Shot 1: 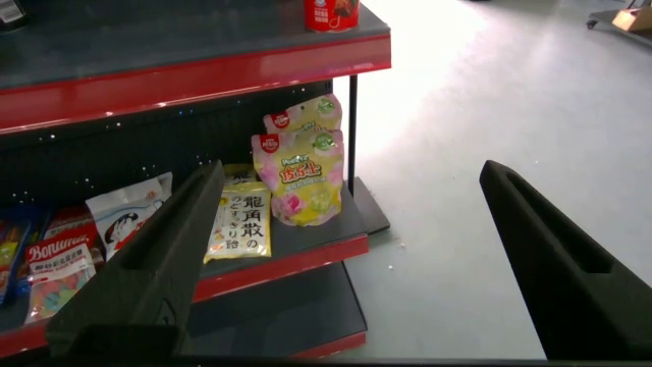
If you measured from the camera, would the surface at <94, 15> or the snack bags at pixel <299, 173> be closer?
surface at <94, 15>
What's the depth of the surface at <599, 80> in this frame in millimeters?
2103
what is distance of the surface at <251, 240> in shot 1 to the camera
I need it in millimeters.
719
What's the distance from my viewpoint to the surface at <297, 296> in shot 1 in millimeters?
1121
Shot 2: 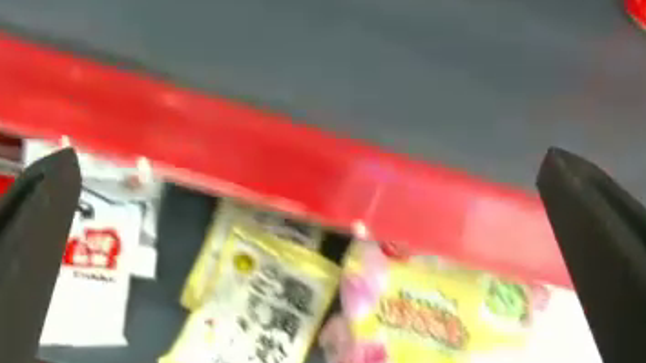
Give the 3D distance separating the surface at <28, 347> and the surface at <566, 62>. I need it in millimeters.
325
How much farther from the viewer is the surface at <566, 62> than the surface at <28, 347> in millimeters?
251
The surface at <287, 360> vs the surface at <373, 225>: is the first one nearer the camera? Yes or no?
no
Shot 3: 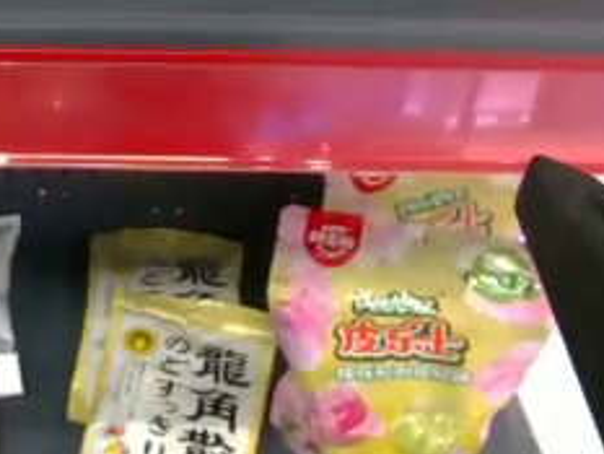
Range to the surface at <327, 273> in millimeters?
587
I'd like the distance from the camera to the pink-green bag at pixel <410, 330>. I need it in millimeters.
603
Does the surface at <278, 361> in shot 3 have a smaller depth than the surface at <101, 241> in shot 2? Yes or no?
no
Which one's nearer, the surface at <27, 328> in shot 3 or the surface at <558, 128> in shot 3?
surface at <558, 128> in shot 3
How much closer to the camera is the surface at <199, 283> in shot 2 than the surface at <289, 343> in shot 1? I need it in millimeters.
362
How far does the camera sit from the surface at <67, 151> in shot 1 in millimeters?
712
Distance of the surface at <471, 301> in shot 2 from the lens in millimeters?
558
